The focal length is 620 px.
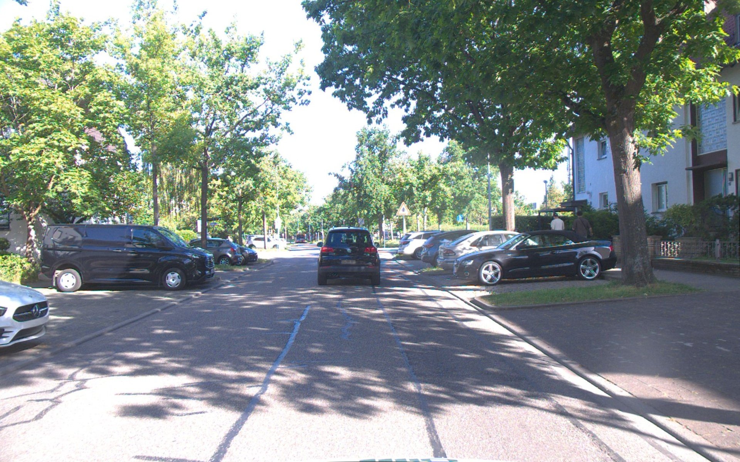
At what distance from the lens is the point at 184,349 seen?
8779mm

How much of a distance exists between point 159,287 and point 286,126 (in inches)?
504

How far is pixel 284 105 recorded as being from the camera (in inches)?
1242

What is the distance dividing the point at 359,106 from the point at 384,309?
1195 centimetres

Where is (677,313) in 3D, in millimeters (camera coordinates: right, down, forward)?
(4829, 1326, 9955)

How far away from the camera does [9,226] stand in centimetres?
2777

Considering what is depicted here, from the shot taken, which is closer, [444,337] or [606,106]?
[444,337]

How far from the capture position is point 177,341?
9.59 metres

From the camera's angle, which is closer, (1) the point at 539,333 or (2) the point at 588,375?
(2) the point at 588,375

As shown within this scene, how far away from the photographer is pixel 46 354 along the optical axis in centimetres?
915

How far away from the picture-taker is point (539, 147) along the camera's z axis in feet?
78.3

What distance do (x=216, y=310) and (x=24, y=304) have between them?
4672mm

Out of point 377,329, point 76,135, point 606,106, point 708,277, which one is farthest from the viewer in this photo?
point 76,135

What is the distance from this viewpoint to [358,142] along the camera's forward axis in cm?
6482

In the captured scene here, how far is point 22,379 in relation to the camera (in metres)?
7.56

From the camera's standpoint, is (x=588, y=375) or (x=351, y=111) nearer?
(x=588, y=375)

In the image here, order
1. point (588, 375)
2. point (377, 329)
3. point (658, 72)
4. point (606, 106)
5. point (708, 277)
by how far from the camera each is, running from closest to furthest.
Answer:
1. point (588, 375)
2. point (377, 329)
3. point (658, 72)
4. point (606, 106)
5. point (708, 277)

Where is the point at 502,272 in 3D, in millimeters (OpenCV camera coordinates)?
(3460, 1193, 17037)

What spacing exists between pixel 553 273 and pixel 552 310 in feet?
19.4

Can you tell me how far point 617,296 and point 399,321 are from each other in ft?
15.3

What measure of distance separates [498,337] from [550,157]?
13881mm

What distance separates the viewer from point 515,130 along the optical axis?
2308 centimetres

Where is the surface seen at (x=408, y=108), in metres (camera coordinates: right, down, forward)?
(1.43, -5.00, 27.51)
